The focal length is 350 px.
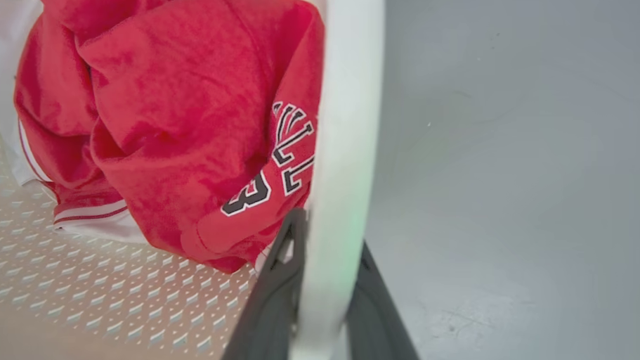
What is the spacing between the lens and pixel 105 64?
192 millimetres

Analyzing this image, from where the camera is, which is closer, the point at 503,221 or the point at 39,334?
the point at 39,334

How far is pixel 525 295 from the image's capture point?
23.9 cm

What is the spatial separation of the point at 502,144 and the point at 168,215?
0.217 metres

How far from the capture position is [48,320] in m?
0.180

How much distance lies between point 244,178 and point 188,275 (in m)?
0.080

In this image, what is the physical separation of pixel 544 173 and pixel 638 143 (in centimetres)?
5.5

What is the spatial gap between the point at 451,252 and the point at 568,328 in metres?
0.096

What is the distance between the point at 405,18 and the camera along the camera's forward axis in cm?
22.5

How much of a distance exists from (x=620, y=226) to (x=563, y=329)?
0.080m

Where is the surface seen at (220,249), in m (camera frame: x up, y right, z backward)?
(-0.042, -0.061, -0.207)

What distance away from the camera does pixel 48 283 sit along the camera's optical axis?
0.206 meters

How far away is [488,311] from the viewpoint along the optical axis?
0.246 m

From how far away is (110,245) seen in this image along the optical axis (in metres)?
0.242

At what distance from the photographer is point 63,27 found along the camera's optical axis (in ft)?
0.680

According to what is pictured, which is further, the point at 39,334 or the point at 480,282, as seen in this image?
the point at 480,282

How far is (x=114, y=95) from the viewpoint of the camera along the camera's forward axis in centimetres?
19.4

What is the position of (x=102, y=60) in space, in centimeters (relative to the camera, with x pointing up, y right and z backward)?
(6.6, -12.1, -19.2)

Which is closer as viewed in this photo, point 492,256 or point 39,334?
point 39,334

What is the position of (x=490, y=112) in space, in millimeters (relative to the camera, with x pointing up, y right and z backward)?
(43, 108, -225)

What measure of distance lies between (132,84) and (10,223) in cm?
15.9
